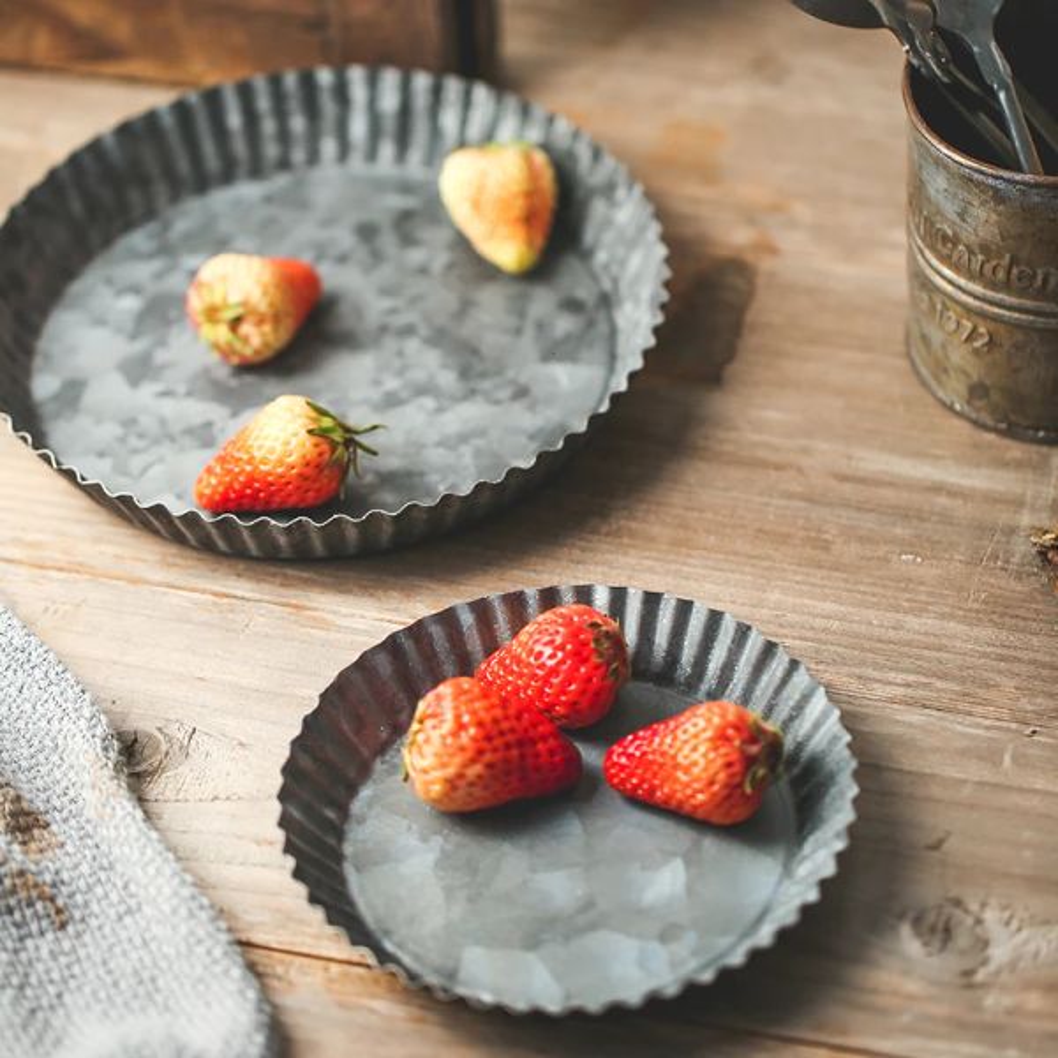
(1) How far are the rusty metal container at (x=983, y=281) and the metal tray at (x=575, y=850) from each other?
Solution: 21.0 centimetres.
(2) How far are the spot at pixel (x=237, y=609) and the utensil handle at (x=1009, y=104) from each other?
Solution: 26.7 centimetres.
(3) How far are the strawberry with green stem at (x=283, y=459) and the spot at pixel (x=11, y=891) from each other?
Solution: 15.1 centimetres.
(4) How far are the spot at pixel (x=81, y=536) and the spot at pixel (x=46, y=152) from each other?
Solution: 20.3 centimetres.
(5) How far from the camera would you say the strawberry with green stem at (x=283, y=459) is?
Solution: 74.0 centimetres.
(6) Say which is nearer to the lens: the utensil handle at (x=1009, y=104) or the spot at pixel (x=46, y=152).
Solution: The utensil handle at (x=1009, y=104).
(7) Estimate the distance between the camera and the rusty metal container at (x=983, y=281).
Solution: 73.9 centimetres.
